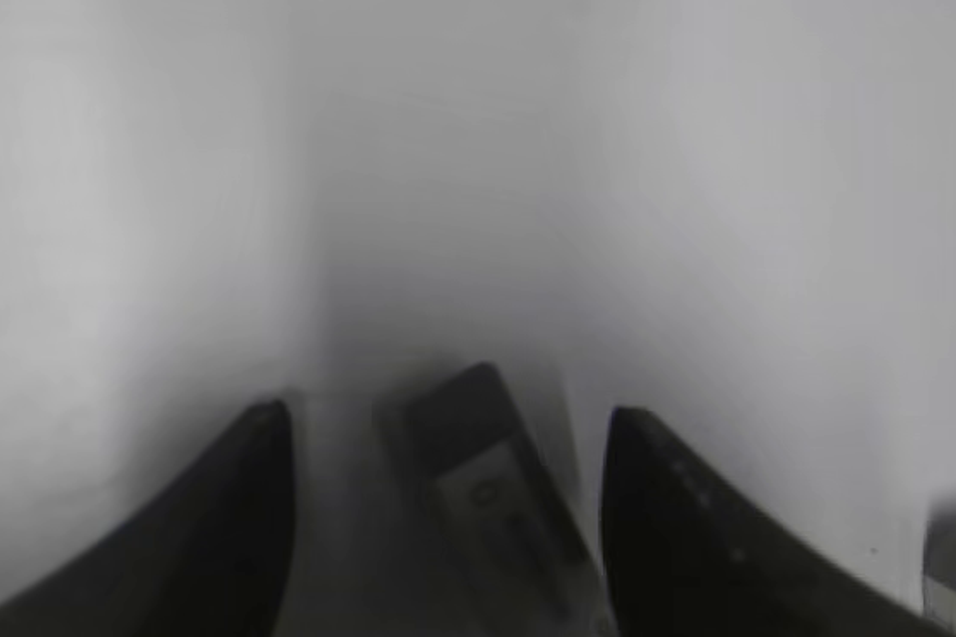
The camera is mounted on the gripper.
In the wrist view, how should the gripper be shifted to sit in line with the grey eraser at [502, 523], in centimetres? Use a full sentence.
The lateral and vertical move bringing the gripper in line with the grey eraser at [502, 523] is 0.8 cm right and 0.3 cm down.

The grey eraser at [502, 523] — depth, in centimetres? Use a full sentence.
The distance from the camera to the grey eraser at [502, 523] is 11.9 cm.

